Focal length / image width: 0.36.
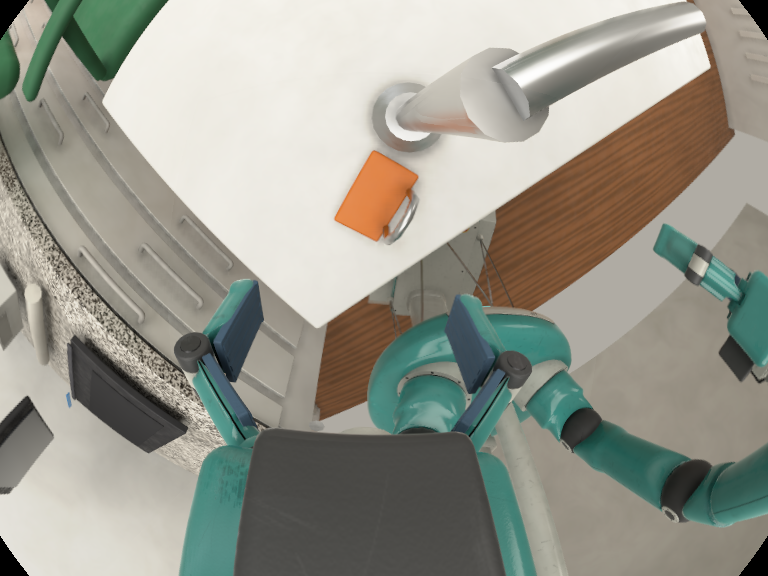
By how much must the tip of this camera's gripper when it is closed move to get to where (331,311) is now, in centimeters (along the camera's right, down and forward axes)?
(-7.4, 3.0, 31.8)

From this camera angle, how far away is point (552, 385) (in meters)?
0.50

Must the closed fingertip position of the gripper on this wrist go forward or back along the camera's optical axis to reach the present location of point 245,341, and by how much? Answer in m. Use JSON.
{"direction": "back", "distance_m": 0.027}

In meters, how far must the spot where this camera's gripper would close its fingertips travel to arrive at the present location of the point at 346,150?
0.26

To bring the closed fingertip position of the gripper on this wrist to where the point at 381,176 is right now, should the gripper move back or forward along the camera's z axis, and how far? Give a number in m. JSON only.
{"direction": "forward", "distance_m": 0.196}

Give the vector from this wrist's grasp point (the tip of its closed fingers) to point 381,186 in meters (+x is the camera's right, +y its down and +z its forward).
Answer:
(0.011, -0.140, 0.203)

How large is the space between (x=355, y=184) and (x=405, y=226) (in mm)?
93

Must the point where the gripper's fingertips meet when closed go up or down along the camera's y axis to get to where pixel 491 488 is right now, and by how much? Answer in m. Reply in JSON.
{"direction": "down", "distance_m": 0.033}

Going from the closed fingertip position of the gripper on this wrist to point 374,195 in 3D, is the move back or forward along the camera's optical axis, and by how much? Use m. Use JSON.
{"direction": "forward", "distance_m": 0.209}

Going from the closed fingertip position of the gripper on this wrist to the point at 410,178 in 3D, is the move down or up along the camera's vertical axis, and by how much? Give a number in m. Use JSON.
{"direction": "up", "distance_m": 0.150}

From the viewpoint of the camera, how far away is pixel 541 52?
0.184 feet

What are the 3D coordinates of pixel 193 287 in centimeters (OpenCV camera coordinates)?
(-56.4, -0.1, 68.1)

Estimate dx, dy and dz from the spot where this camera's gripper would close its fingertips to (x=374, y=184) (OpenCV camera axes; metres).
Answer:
(0.002, -0.142, 0.201)

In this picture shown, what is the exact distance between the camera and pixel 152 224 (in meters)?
0.64

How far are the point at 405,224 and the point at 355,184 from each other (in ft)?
0.30

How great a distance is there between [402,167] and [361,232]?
10.5cm

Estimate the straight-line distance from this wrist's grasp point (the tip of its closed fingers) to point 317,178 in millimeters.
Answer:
262

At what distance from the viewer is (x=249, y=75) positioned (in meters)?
0.25

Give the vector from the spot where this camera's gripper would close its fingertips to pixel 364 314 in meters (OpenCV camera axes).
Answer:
(-0.095, 0.139, 1.394)

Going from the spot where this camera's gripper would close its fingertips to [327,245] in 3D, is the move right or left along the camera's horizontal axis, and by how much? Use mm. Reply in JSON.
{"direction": "left", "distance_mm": 68}
